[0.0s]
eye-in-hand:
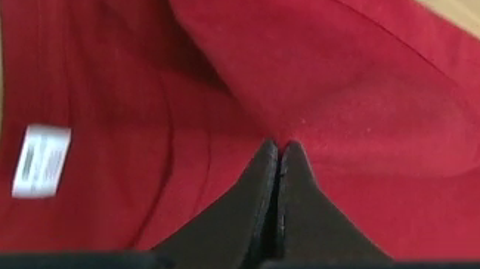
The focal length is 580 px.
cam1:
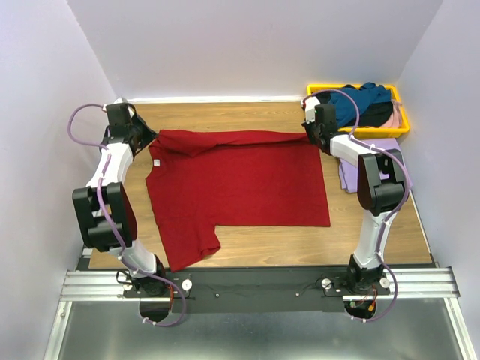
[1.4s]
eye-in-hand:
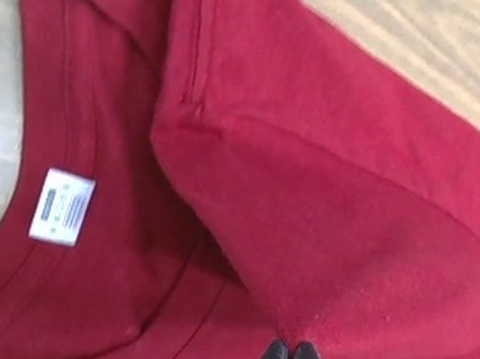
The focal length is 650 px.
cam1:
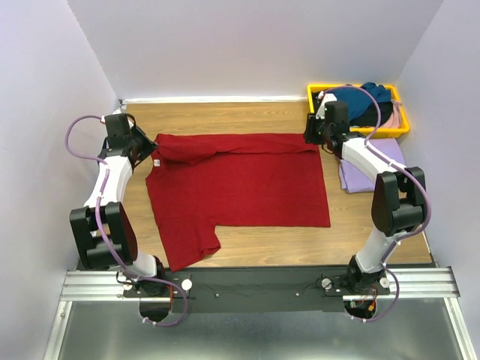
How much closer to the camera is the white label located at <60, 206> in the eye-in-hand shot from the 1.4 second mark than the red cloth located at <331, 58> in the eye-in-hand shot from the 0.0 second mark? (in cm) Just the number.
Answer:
5.0
